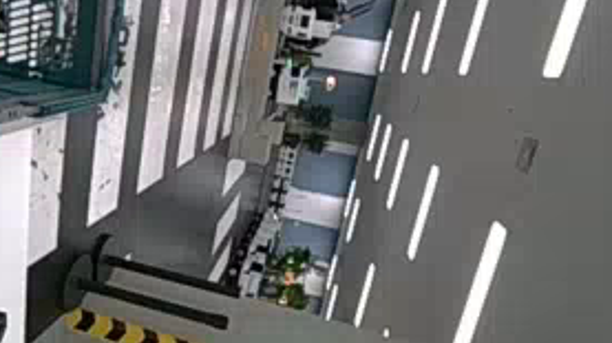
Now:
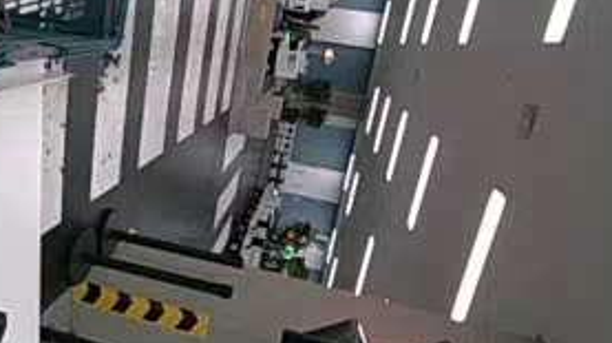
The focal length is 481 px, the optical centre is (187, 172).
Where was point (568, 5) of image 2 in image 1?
[567, 41]
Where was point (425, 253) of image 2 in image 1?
[425, 284]
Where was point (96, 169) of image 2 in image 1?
[93, 195]
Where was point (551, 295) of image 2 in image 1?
[553, 333]
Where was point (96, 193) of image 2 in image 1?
[93, 219]
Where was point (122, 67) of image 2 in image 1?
[123, 93]
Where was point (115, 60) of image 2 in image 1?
[116, 87]
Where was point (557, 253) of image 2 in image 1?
[559, 290]
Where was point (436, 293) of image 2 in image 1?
[436, 326]
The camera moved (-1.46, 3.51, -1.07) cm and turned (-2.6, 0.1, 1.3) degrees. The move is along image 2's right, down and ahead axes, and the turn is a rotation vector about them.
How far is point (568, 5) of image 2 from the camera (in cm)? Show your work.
Match in image 1: (567, 41)
Lens distortion: small
Corrected for the turn = (567, 41) rotated by (2.6, -0.1, -1.3) degrees = (568, 9)
Shift in y = 9 - 5 = 4 px, too small to triangulate
Depth by eye ≈ 331.2 cm
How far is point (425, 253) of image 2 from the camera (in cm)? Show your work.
Match in image 1: (425, 284)
Lens distortion: small
Corrected for the turn = (425, 284) rotated by (2.6, -0.1, -1.3) degrees = (424, 256)
Shift in y = 256 - 253 = 3 px, too small to triangulate
Depth by eye ≈ 546.8 cm
